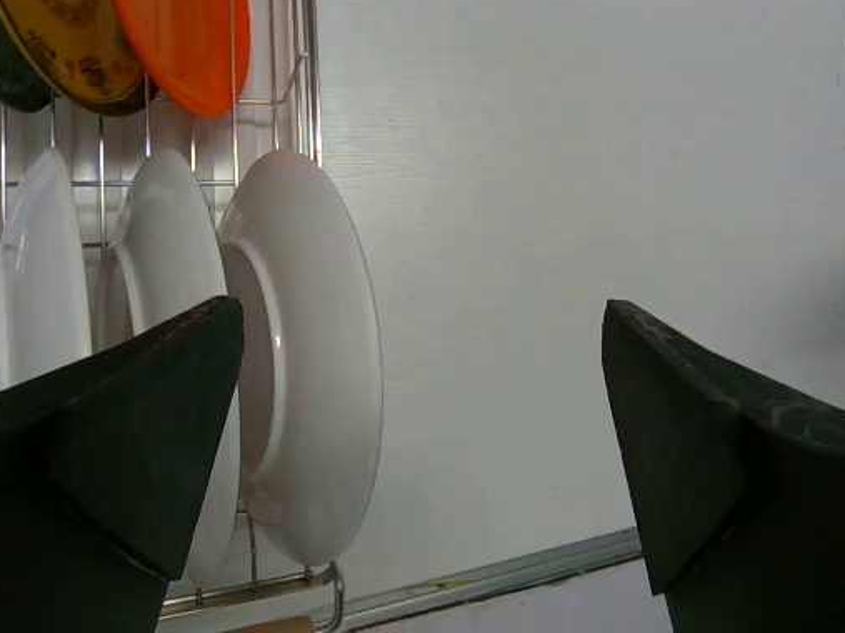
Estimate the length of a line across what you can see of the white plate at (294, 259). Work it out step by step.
Actual size ≈ 18.2 cm
Edges: (285, 151), (328, 561)
Apparent size = √((328 - 285)² + (561 - 151)²) = 412 px
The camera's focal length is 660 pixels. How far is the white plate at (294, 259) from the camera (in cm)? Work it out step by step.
Depth = focal length × actual size / apparent size = 660 × 18.2 / 412 = 29.2 cm
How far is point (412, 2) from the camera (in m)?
0.50
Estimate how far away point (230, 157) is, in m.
0.44
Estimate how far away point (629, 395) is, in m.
0.12
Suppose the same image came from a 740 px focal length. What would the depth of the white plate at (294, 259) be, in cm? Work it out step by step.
Depth = focal length × actual size / apparent size = 740 × 18.2 / 412 = 32.7 cm
